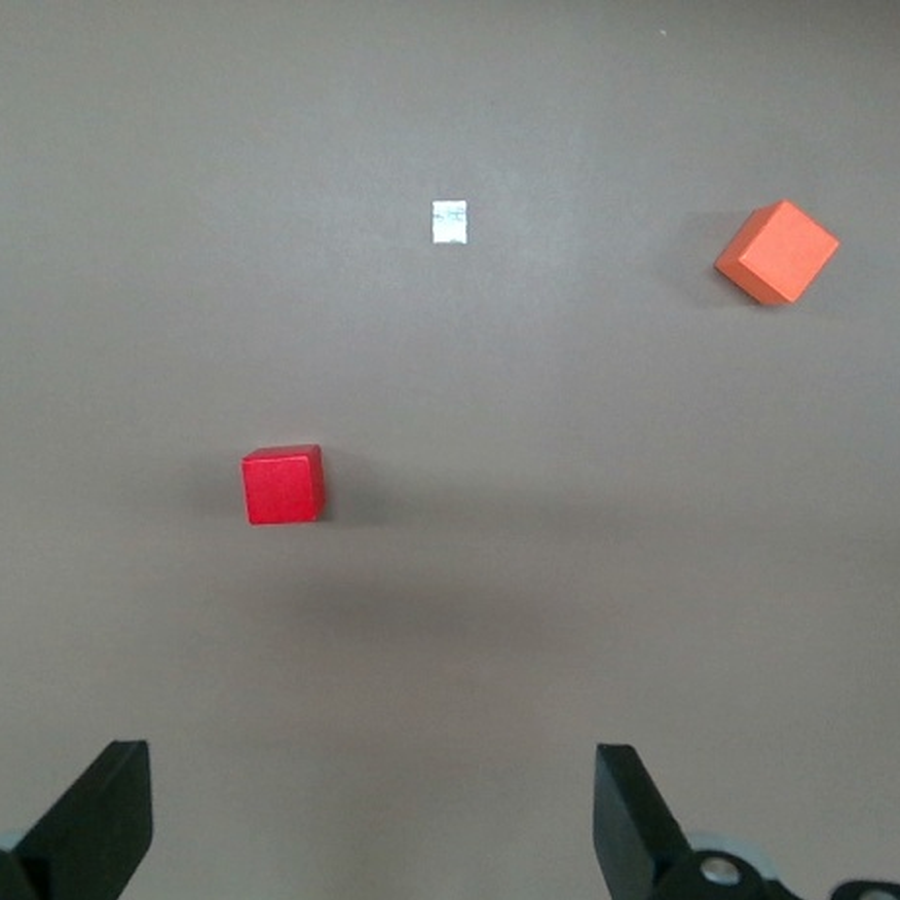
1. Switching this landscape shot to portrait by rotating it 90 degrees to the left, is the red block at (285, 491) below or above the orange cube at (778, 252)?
Below.
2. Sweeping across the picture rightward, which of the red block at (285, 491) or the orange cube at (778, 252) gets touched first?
The red block.
